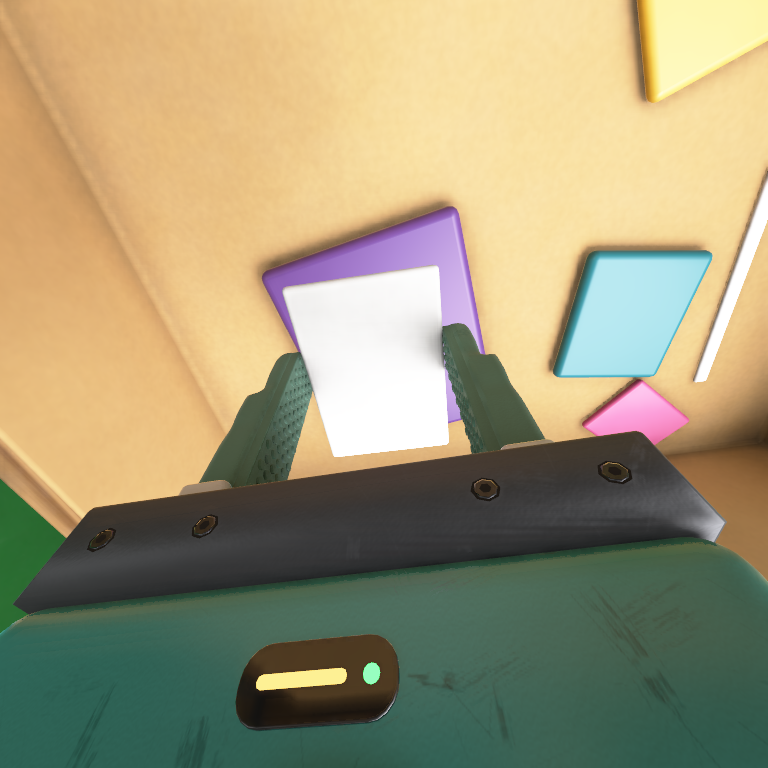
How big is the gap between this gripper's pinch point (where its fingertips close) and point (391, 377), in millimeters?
11

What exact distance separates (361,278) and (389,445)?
0.277ft

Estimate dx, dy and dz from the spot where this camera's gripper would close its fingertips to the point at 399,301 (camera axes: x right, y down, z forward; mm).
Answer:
(10, -21, -19)

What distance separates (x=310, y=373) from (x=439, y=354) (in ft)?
0.18

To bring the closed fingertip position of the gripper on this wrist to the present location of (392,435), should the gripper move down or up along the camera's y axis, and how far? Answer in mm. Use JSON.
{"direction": "down", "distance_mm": 36}

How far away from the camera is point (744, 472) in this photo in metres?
0.41

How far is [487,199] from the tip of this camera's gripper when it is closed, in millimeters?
218

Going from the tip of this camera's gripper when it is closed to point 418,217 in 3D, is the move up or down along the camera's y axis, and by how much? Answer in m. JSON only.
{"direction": "up", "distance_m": 0.126}

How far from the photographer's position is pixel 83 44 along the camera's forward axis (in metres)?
0.24

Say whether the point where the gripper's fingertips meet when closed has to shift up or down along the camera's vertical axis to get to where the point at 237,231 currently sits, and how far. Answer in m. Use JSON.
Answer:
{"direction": "up", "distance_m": 0.121}

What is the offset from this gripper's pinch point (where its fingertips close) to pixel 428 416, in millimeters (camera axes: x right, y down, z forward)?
(25, 27, 12)

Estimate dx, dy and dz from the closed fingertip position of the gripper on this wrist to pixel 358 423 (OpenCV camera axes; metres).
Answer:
(-0.008, 0.030, 0.014)

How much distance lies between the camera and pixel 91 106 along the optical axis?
0.25 metres

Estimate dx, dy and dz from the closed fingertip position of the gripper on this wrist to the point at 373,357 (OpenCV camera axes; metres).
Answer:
(0.000, 0.000, -0.005)

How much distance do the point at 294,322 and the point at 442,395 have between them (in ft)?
0.23

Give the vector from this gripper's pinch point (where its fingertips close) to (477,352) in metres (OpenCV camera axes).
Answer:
(0.037, 0.000, -0.031)

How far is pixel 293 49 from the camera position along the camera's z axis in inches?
9.40

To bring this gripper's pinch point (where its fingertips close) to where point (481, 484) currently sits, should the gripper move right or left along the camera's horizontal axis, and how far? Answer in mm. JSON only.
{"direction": "right", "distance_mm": 21}

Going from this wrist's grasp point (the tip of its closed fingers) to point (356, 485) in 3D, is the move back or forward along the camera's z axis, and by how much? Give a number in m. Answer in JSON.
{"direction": "back", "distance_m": 0.088}

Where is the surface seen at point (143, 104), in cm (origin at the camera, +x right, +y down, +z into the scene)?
(-17.5, -20.4, 25.3)
